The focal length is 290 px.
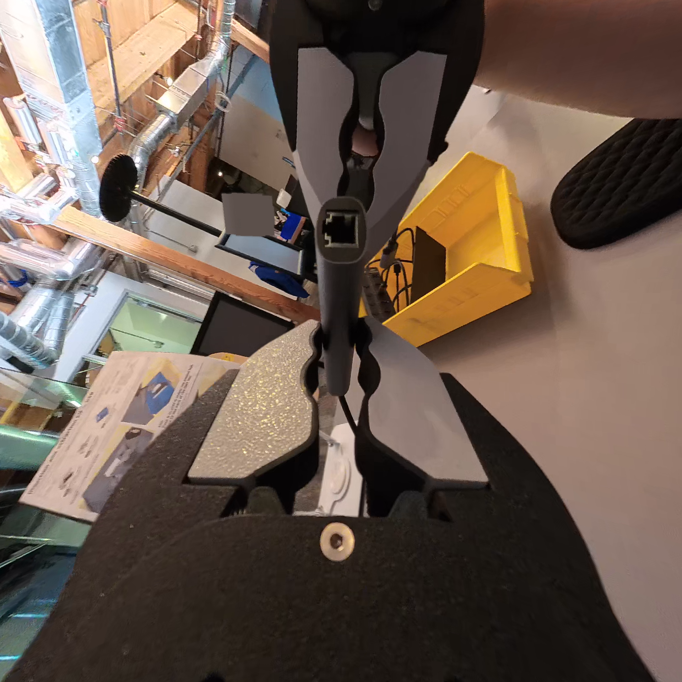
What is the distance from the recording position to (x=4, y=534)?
171.51 inches

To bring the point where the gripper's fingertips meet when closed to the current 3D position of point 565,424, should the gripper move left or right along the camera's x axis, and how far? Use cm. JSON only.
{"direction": "right", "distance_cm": 21.5}

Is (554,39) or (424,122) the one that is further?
(554,39)

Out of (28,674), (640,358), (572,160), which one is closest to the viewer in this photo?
(28,674)

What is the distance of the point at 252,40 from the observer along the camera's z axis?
4.727 meters

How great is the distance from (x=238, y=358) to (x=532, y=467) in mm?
547

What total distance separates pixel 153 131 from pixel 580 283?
16.533 ft

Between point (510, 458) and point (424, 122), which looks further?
point (424, 122)

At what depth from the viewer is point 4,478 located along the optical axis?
3.668 metres

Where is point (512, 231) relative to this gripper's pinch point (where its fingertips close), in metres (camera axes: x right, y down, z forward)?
(0.209, -0.125, 0.203)

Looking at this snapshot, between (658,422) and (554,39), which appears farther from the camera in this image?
(658,422)

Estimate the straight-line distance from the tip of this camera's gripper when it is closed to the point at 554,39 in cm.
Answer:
21.7

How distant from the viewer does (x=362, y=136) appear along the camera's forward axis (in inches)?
7.12

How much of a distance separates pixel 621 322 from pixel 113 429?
0.714m

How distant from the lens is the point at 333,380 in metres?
0.150

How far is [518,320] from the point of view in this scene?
358 millimetres

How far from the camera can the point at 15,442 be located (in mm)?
3403

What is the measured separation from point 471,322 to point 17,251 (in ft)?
12.150

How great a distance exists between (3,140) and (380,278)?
3155mm

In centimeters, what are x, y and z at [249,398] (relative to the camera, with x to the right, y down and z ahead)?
(-2.7, 1.7, 8.3)

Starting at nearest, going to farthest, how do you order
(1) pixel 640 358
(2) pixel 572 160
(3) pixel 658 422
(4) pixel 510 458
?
(4) pixel 510 458, (3) pixel 658 422, (1) pixel 640 358, (2) pixel 572 160

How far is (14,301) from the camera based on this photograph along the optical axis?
318.0 cm

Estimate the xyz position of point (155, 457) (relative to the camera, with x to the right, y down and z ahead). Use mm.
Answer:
(-43, 27, 67)

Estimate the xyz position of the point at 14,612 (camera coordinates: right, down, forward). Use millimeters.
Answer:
(-5194, 4313, 4550)

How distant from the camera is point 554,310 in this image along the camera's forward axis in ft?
1.053

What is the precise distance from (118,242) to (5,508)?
16.068ft

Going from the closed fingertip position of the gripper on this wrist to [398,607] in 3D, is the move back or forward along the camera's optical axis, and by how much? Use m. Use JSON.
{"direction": "back", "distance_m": 0.102}
